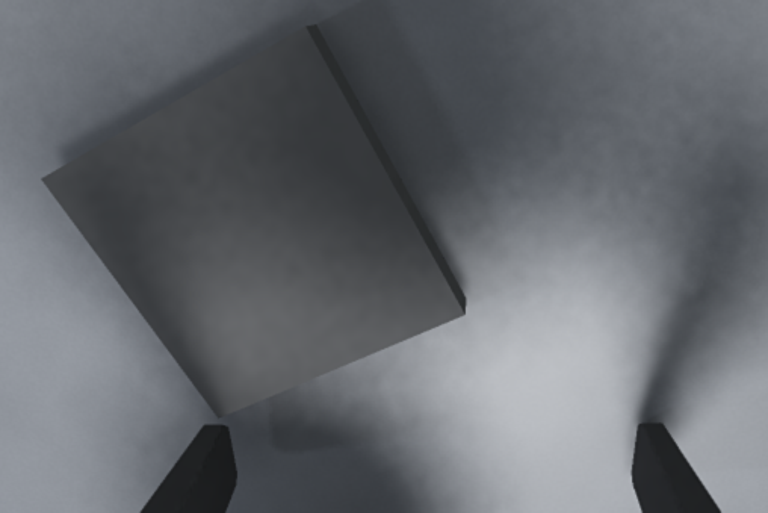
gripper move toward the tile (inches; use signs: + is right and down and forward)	[-1.3, -2.1, 0.0]
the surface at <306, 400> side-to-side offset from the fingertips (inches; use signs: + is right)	-1.1
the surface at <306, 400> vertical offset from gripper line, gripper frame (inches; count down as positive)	-0.4
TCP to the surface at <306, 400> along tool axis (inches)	0.2
